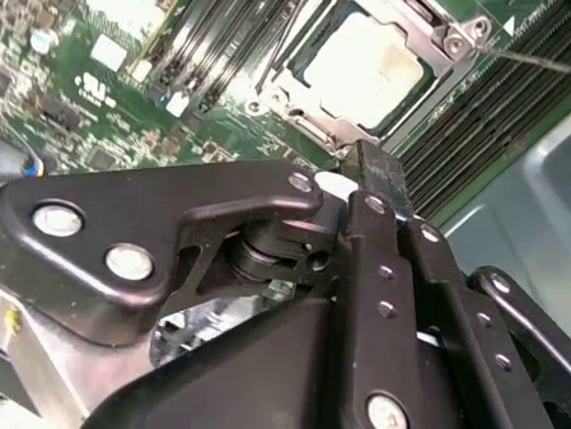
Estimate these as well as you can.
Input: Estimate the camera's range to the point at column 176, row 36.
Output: ~224 millimeters.
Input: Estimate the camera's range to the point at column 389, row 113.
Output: ~231 millimeters.
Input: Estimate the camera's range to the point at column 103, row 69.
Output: ~240 millimeters.
